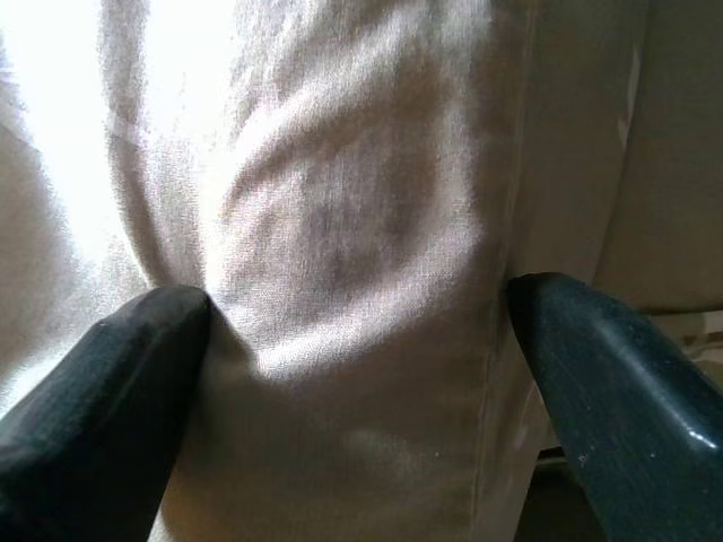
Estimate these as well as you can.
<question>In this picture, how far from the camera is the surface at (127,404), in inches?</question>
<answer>2.5 inches.</answer>
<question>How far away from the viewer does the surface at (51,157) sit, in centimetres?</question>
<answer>10.2 centimetres.</answer>
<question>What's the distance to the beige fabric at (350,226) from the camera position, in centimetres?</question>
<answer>8.4 centimetres.</answer>
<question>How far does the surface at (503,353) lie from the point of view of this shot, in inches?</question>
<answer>3.8 inches.</answer>
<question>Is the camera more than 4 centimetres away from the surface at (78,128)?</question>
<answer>Yes.</answer>
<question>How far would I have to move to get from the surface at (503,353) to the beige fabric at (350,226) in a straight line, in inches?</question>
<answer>1.7 inches.</answer>
